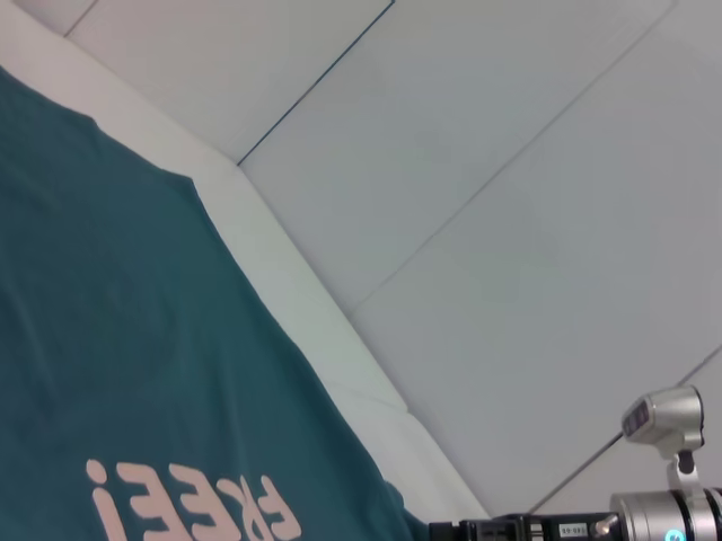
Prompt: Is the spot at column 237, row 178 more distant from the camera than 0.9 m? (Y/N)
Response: Y

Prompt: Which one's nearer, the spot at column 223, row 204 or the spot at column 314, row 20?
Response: The spot at column 223, row 204

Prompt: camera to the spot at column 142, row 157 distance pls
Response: 0.782 m

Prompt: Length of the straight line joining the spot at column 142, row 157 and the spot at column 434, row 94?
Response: 0.484 m

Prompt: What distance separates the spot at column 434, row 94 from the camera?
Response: 1.065 m

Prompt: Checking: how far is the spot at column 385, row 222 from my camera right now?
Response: 1.060 m

